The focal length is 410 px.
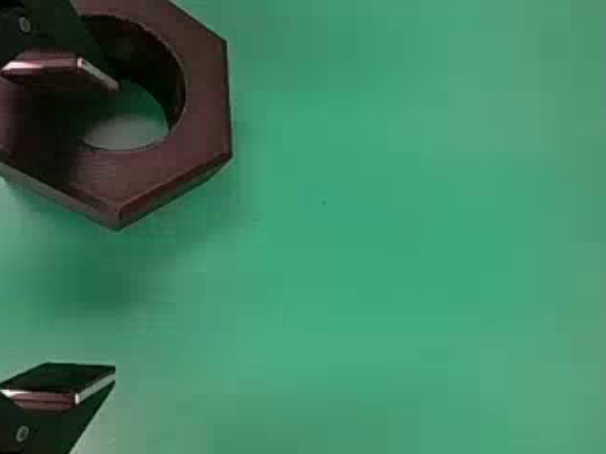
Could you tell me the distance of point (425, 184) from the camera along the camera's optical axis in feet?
0.894

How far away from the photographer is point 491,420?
0.280 m

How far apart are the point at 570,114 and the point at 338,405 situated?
1.053 feet

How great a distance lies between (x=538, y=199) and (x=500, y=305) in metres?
0.097

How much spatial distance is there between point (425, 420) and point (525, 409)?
99 mm

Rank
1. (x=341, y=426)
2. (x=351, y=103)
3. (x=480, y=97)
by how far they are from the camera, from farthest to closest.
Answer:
(x=480, y=97)
(x=351, y=103)
(x=341, y=426)

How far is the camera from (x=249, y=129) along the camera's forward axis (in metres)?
0.225

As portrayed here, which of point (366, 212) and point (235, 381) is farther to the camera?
point (366, 212)

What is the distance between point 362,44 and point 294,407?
0.730 feet

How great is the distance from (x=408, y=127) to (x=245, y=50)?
0.378ft

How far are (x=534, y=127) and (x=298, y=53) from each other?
0.214 meters

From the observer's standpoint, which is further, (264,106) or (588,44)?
(588,44)

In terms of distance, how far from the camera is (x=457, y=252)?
0.915ft

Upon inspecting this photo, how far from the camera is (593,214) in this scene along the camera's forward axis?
14.09 inches

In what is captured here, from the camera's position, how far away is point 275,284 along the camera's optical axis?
0.725ft

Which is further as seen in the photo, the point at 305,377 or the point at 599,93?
the point at 599,93

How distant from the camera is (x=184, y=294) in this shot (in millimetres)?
201

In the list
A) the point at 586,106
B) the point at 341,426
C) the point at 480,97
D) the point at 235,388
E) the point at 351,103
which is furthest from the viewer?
the point at 586,106

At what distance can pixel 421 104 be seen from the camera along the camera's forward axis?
27.8cm

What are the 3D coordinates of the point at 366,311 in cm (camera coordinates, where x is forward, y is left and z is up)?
(24.3, -3.8, -5.0)

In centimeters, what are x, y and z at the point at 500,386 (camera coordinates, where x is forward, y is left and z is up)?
(28.8, -14.1, -11.4)

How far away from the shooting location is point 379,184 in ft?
0.842

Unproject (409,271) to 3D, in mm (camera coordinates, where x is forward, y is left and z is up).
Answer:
(259, -68, -28)
